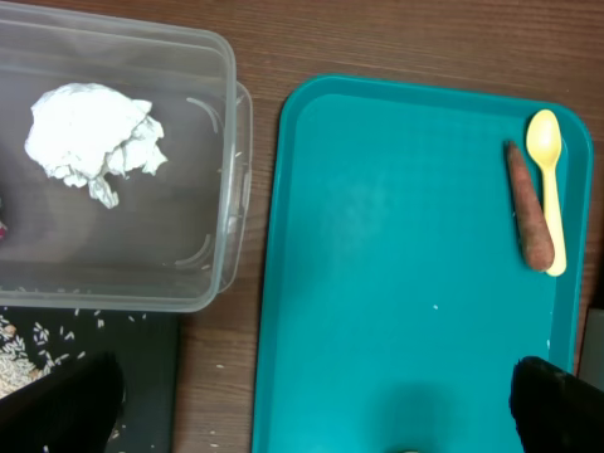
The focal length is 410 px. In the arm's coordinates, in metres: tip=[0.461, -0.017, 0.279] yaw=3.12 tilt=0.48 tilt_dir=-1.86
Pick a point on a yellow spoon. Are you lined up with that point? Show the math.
Yellow spoon: pixel (545, 146)
Spot straight below the gripper: (274, 265)
Offset right in the image ≈ 0.256 m
Offset up in the image ≈ 0.114 m
Image right, in the arm's axes = (cos(yaw), sin(yaw)) = (cos(3.12), sin(3.12)) = (-1.000, 0.022)
Image up, in the arm's axes = (-sin(yaw), cos(yaw)) = (-0.022, -1.000)
Move = offset right × image right + offset up × image up = 0.256 × (-1.000, 0.022) + 0.114 × (-0.022, -1.000) = (-0.259, -0.108) m
New position = tip + move = (0.461, -0.017) + (-0.259, -0.108) = (0.202, -0.125) m
Distance to move = √((-0.259)² + (-0.108)²) = 0.281 m
Lined up (within 0.02 m)? 0.281 ≥ 0.02, so no
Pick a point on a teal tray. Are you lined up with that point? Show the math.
Teal tray: pixel (408, 310)
Spot straight below the gripper: (274, 265)
Offset right in the image ≈ 0.127 m
Offset up in the image ≈ -0.043 m
Image right, in the arm's axes = (cos(yaw), sin(yaw)) = (cos(3.12), sin(3.12)) = (-1.000, 0.022)
Image up, in the arm's axes = (-sin(yaw), cos(yaw)) = (-0.022, -1.000)
Move = offset right × image right + offset up × image up = 0.127 × (-1.000, 0.022) + (-0.043) × (-0.022, -1.000) = (-0.126, 0.046) m
New position = tip + move = (0.461, -0.017) + (-0.126, 0.046) = (0.335, 0.029) m
Distance to move = √((-0.126)² + 0.046²) = 0.134 m
Lined up (within 0.02 m)? 0.134 ≥ 0.02, so no
